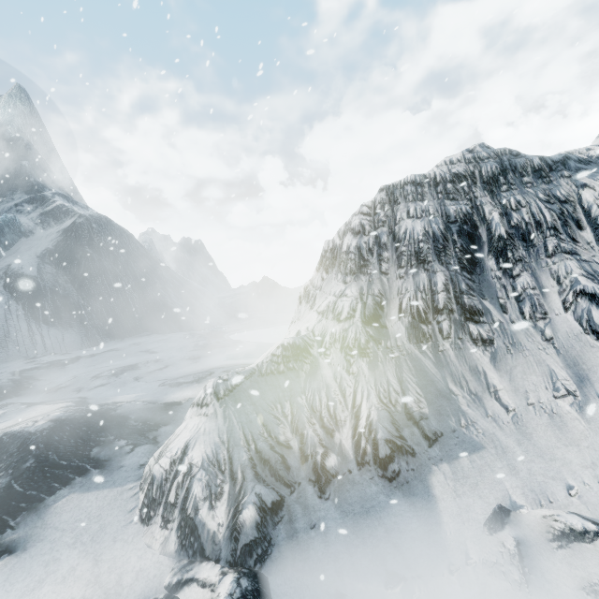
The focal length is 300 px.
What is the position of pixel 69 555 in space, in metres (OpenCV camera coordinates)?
(-2.37, 2.65, 3.10)

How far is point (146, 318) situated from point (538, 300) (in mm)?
22546

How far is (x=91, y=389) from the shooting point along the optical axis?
8.99 m

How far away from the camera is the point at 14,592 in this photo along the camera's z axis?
2.76 m

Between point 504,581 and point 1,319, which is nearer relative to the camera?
point 504,581

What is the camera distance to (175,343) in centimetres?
1546

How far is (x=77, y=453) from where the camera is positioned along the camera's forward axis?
4.53 meters

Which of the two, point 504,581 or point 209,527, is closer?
point 504,581

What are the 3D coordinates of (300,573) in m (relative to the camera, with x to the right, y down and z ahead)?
(0.01, 2.43, 2.66)

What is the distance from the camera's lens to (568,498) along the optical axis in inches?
115

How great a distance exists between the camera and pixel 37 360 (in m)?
14.0

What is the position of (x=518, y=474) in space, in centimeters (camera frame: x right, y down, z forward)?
(237, 189, 325)

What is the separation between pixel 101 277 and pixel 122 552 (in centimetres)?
2267

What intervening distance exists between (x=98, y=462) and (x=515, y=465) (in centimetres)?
552

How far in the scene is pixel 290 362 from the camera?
5113 mm

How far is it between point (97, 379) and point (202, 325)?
13.9 m

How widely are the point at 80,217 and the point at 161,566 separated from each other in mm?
28014

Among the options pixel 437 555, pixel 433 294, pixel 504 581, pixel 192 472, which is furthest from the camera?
pixel 433 294

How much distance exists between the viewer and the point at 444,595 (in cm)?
241

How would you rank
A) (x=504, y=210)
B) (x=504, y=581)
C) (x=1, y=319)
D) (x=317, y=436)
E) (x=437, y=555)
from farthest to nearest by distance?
1. (x=1, y=319)
2. (x=504, y=210)
3. (x=317, y=436)
4. (x=437, y=555)
5. (x=504, y=581)

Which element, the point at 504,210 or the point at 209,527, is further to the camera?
the point at 504,210

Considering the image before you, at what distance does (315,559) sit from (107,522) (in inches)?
98.0

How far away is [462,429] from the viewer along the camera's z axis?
12.6 ft
